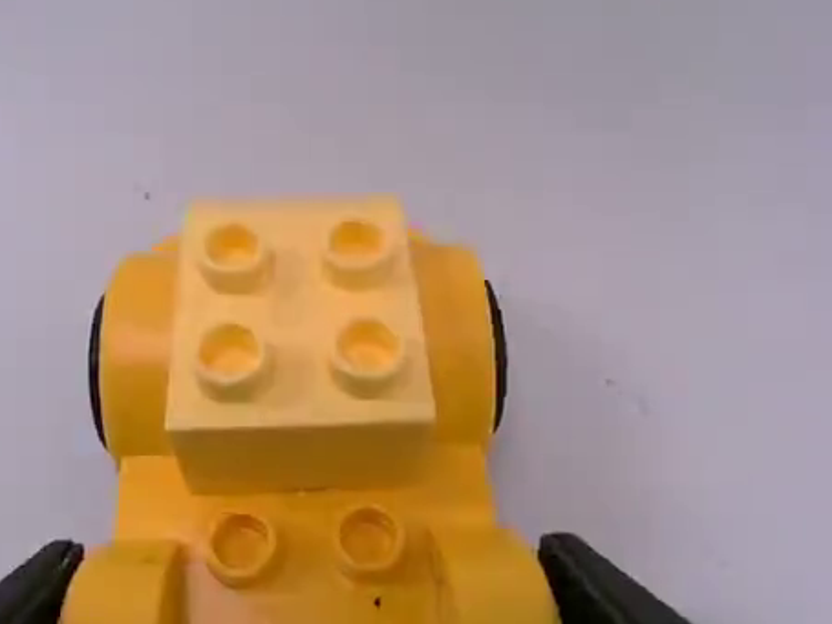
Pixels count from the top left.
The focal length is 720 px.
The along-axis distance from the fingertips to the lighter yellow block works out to 9 mm.
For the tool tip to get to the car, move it 1 mm to the left, 14 mm up and 3 mm back.
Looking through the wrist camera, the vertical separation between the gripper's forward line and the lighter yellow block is 35 mm up.
